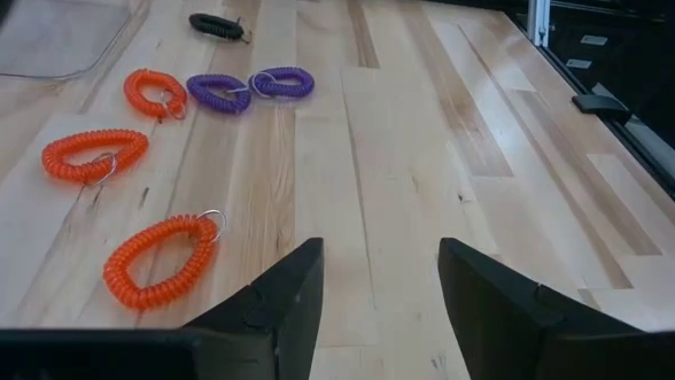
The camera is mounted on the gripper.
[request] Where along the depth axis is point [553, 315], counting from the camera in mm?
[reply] 61 mm.
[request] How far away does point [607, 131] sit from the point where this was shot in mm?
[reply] 378 mm.
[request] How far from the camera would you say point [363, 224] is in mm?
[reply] 251 mm.
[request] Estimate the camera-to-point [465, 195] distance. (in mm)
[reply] 283 mm.
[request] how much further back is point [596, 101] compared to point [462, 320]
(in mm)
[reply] 316 mm.
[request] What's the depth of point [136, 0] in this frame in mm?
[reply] 432 mm.
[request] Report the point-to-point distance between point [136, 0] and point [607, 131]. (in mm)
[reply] 542 mm.
